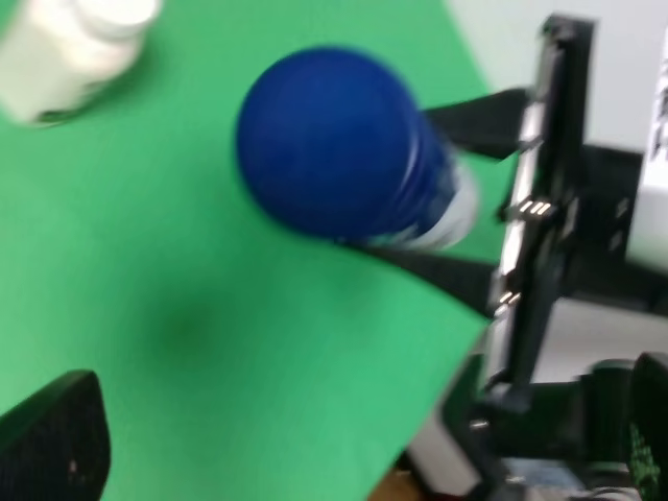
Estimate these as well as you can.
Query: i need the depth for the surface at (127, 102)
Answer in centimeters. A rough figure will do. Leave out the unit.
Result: 45
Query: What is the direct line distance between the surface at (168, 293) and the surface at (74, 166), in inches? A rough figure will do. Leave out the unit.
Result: 4
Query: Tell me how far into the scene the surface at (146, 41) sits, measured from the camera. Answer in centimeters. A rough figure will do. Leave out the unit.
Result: 47
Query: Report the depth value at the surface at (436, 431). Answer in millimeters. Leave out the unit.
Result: 597
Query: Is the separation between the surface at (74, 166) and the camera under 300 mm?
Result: nope
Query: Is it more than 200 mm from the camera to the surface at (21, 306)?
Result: yep
